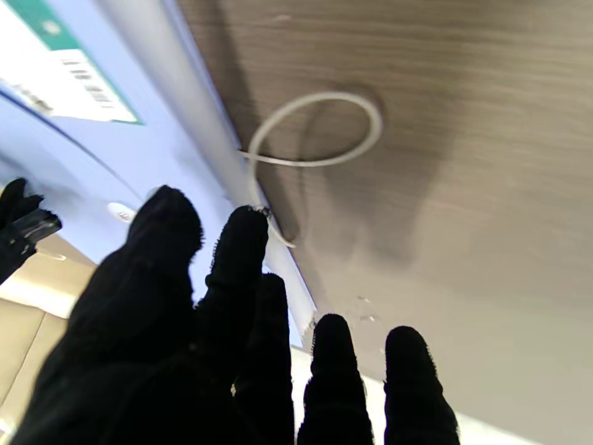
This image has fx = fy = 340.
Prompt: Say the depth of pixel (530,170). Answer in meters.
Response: About 0.11m.

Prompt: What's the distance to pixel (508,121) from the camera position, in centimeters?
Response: Pixel (508,121) sits about 10cm away.

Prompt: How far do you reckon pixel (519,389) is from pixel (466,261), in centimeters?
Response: I'd say 20cm.

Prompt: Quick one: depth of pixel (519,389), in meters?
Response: 0.29m, roughly.

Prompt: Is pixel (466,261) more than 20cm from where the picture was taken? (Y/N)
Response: N

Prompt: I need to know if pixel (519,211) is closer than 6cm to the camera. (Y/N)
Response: N

